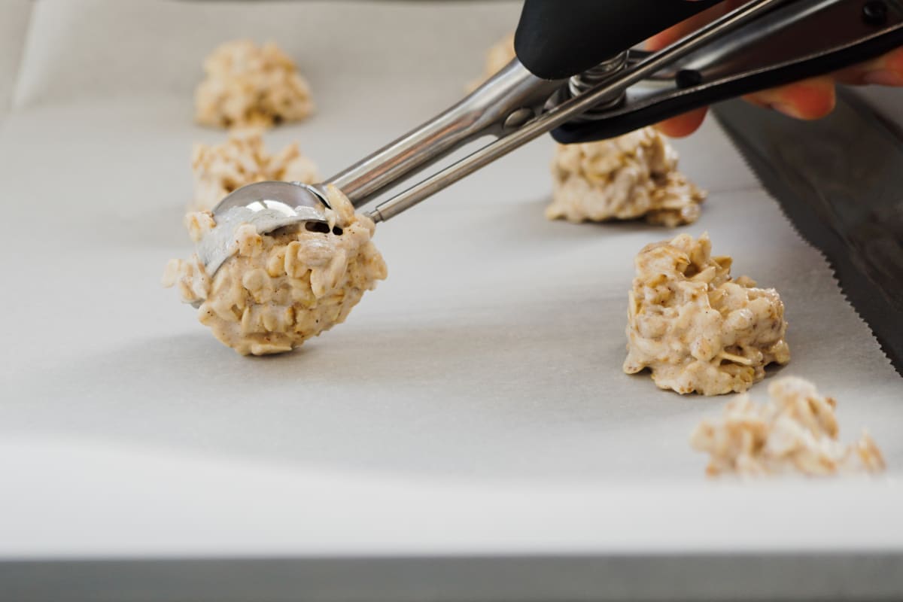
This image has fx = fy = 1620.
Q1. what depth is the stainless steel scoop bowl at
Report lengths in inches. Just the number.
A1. 14

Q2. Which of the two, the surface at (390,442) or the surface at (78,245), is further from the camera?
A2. surface at (78,245)

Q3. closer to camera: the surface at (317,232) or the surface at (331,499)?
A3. surface at (331,499)

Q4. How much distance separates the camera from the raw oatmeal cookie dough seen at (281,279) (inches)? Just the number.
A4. 14

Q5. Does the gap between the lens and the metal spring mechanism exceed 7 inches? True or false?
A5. true

